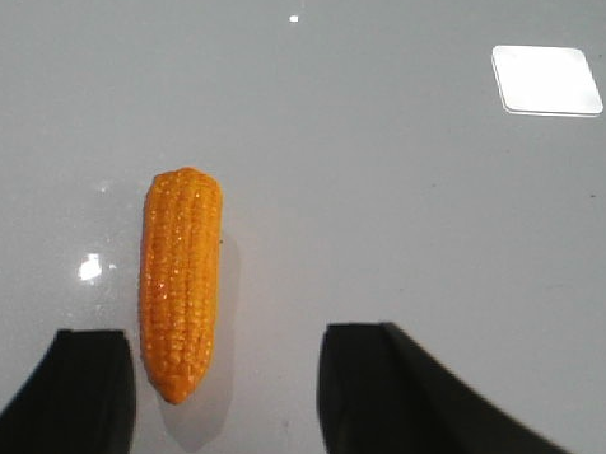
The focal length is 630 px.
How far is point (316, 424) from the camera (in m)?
0.32
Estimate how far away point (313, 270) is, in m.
0.38
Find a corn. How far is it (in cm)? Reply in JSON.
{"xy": [183, 199], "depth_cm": 35.6}
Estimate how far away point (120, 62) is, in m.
0.49
